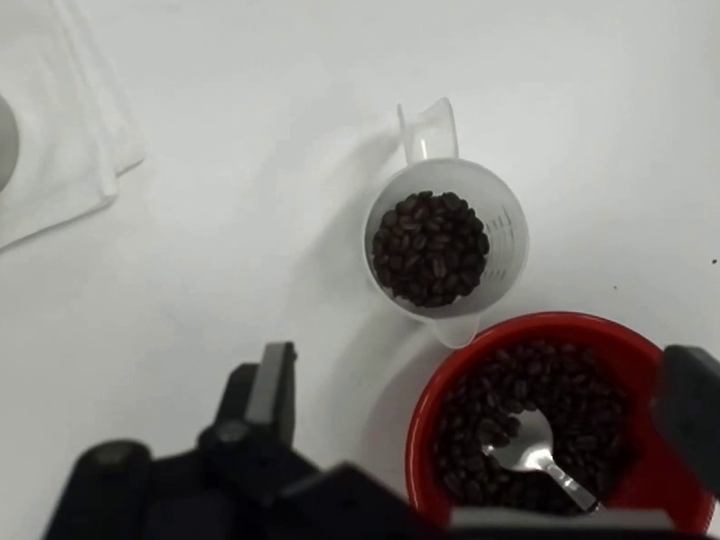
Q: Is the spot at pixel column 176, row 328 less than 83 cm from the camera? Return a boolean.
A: True
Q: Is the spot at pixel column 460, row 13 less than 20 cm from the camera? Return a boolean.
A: False
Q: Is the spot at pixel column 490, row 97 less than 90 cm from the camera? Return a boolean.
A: True
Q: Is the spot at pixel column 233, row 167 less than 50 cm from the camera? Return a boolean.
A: True
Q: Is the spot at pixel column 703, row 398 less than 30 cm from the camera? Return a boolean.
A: True
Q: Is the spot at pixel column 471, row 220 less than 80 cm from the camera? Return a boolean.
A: True
